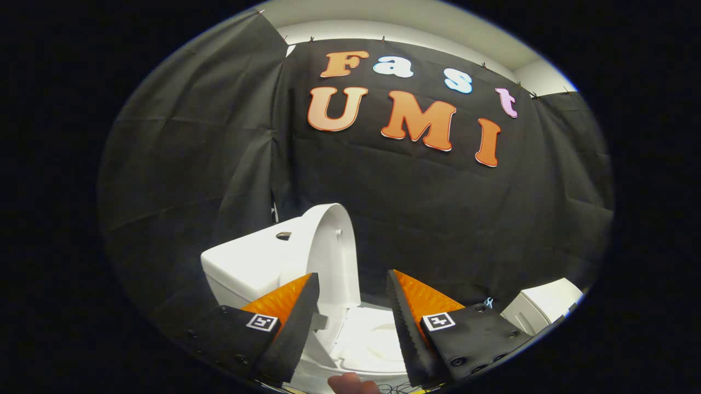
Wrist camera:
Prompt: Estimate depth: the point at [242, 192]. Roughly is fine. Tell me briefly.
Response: The point at [242, 192] is at a depth of 87 cm.

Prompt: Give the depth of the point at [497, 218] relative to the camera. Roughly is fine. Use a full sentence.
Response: Judging by eye, the point at [497, 218] is 89 cm from the camera.

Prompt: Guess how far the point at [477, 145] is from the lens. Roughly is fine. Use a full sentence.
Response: Seen from the camera, the point at [477, 145] lies at a depth of 85 cm.

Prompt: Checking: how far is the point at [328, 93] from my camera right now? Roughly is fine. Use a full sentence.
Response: The point at [328, 93] appears at a camera distance of 94 cm.

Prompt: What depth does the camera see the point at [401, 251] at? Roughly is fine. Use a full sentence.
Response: From the lens, the point at [401, 251] is about 108 cm away.

